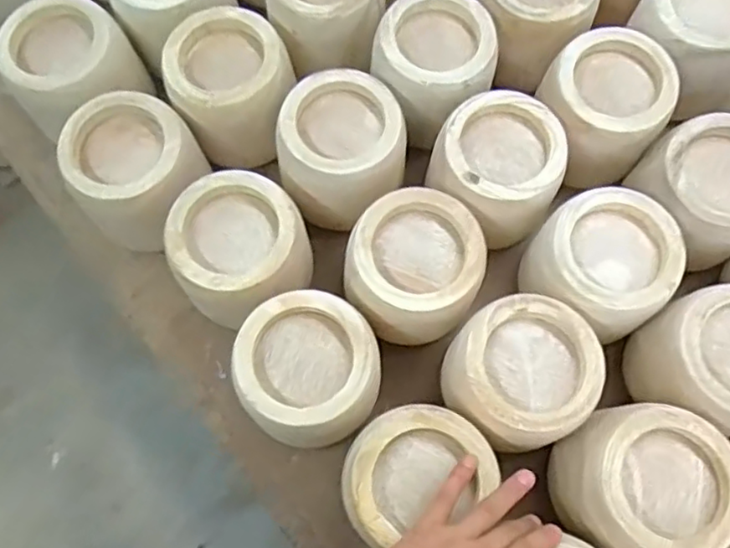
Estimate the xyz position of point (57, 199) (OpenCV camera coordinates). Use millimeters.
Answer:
(-366, -89, 762)

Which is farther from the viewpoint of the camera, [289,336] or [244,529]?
[244,529]

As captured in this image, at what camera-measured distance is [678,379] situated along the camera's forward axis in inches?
22.42

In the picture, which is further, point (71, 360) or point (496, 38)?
point (71, 360)

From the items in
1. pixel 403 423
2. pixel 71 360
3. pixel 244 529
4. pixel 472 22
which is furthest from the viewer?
pixel 71 360

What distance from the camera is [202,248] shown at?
1.949ft

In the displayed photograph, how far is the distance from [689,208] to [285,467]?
1.537 feet

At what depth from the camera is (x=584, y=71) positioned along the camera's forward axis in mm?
652

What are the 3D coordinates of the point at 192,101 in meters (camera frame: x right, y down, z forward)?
(-0.171, -0.171, 0.635)

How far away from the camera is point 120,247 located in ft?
2.316

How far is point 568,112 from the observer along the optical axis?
633 mm

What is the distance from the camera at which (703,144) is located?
626 mm

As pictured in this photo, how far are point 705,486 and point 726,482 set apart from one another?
0.054ft

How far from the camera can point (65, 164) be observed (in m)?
0.606

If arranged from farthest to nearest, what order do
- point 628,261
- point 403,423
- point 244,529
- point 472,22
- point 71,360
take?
point 71,360
point 244,529
point 472,22
point 628,261
point 403,423

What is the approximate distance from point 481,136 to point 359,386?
277 mm

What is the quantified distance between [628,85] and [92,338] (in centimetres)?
116.0

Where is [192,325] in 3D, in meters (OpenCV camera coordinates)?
(-0.187, 0.056, 0.695)

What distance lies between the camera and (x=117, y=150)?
2.099ft

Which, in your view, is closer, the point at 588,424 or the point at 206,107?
the point at 588,424

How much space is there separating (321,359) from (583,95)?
37.9 cm

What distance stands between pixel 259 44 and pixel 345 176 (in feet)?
0.578

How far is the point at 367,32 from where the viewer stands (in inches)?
27.09
